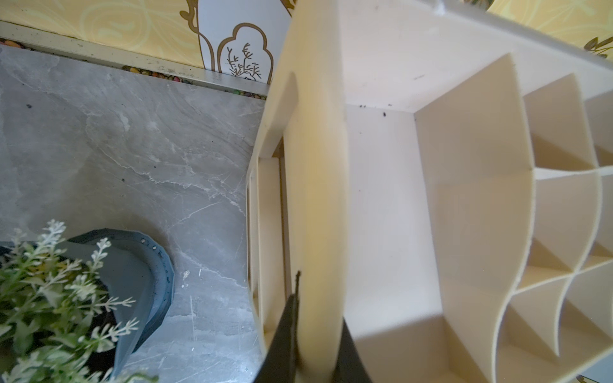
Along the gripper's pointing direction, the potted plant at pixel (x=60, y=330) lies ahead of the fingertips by 1cm.
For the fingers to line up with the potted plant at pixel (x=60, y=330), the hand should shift 14cm left.
